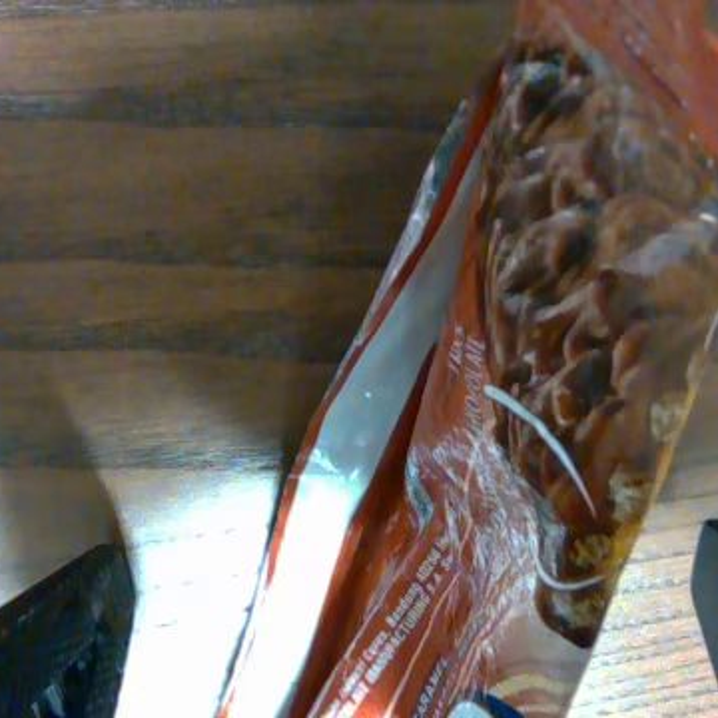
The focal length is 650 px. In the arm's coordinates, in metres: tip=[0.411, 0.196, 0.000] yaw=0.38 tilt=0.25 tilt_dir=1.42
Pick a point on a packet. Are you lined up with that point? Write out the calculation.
Packet: pixel (611, 212)
Where the gripper would land: (393, 593)
Error right in the picture ≈ 0.020 m
Error up in the picture ≈ 0.055 m
Picture right, in the arm's axes = (cos(yaw), sin(yaw)) = (cos(0.38), sin(0.38)) = (0.929, 0.371)
Picture up, in the arm's axes = (-sin(yaw), cos(yaw)) = (-0.371, 0.929)
Move = error right × picture right + error up × picture up = 0.020 × (0.929, 0.371) + 0.055 × (-0.371, 0.929) = (-0.002, 0.059) m
Target = tip + move = (0.411, 0.196) + (-0.002, 0.059) = (0.409, 0.255) m
Length of the move = √((-0.002)² + 0.059²) = 0.059 m
Lined up (within 0.02 m)? 0.059 ≥ 0.02, so no
